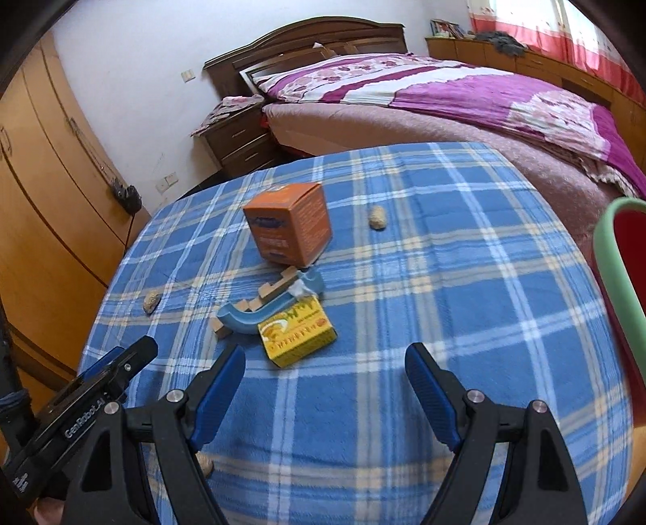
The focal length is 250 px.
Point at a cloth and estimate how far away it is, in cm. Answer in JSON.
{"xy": [472, 270], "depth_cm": 14.8}
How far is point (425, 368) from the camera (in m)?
0.092
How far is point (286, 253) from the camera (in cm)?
17.5
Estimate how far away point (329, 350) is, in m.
0.143
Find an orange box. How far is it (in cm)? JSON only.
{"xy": [288, 219], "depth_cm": 15.3}
